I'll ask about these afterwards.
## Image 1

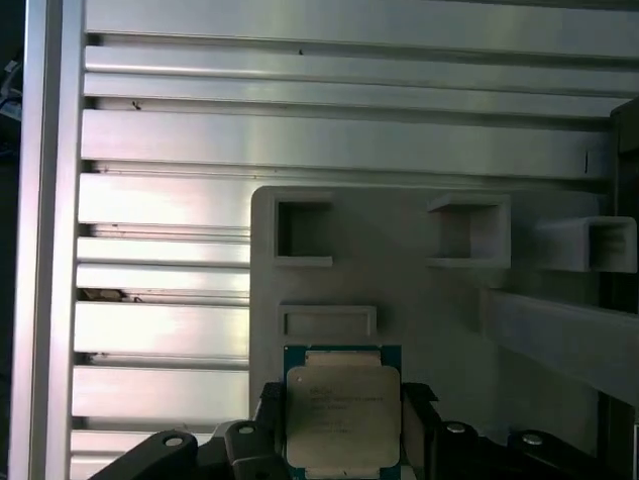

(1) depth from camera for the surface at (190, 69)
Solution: 25.2 centimetres
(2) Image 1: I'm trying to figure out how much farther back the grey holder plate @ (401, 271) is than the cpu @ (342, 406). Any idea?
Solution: 9.7 centimetres
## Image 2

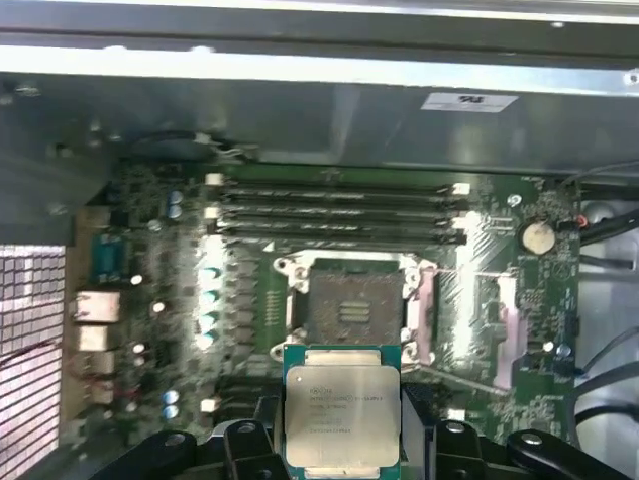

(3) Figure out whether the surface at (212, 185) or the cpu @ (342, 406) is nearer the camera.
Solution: the cpu @ (342, 406)
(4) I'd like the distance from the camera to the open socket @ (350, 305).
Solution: 25.3 centimetres
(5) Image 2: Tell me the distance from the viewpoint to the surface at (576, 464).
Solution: 9.4 centimetres
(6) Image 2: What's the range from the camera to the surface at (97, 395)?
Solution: 23.9 centimetres
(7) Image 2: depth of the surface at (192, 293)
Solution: 25.5 centimetres
